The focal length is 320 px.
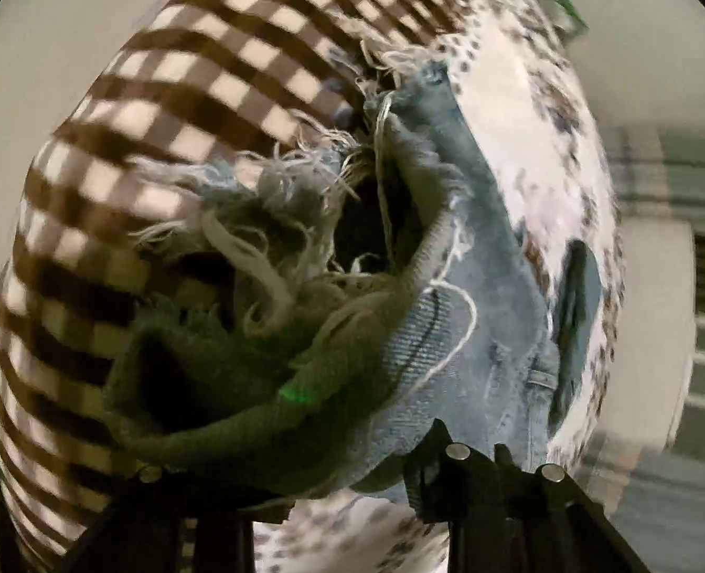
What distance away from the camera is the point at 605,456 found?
115.7cm

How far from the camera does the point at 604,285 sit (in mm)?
906

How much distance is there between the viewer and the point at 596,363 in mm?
971

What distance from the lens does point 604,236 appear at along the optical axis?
839 mm

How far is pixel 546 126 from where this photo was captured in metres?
0.437

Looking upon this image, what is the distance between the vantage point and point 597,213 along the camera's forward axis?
29.03 inches

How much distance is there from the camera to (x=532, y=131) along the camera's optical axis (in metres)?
0.396

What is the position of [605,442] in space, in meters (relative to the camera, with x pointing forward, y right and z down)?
(1.191, 1.397, 0.823)

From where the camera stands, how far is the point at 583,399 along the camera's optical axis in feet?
2.953

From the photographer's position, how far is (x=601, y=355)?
103.1 centimetres
